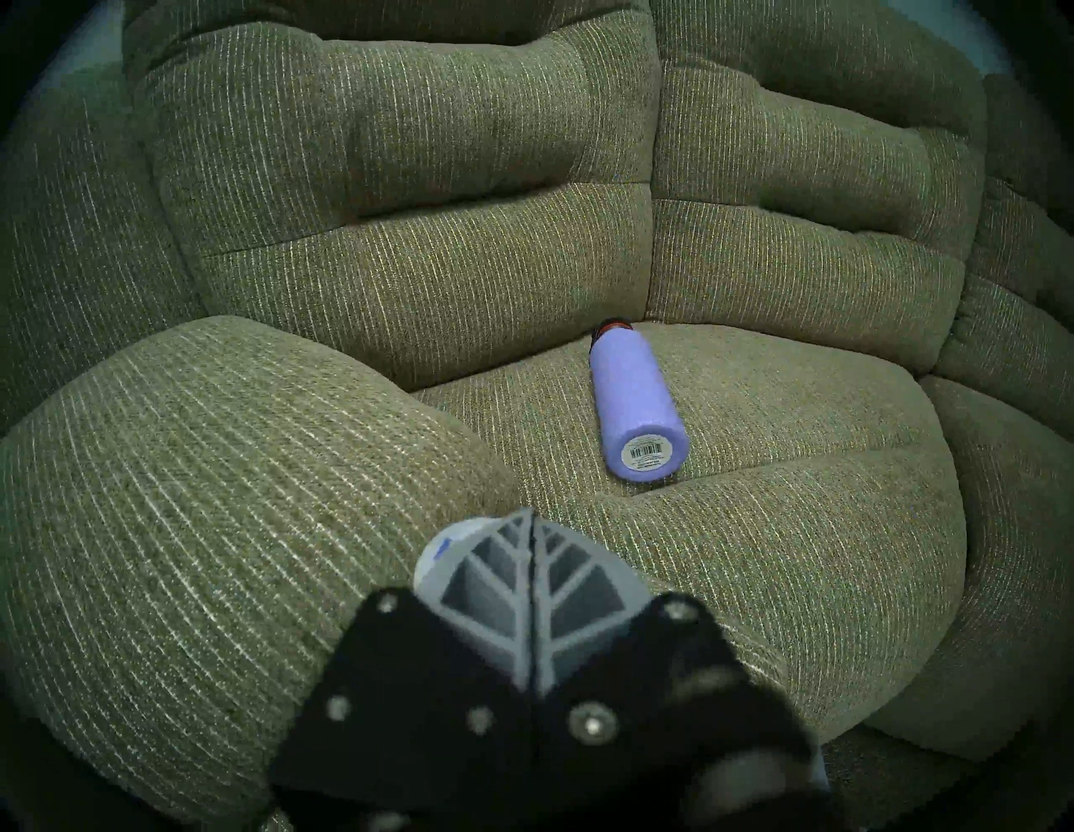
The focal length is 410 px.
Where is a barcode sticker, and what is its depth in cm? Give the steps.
Position in the image: (647, 452)
Edges: (622, 459), (671, 445)
Apparent span = sqrt((671 - 622)^2 + (459 - 445)^2) = 51 px
Actual span ≈ 4.4 cm
Distance from the camera = focal length * actual span / apparent span = 410 * 4.4 / 51 = 35.4 cm
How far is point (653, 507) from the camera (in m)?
0.35
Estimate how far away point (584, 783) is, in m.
0.04
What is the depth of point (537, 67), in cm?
44.5
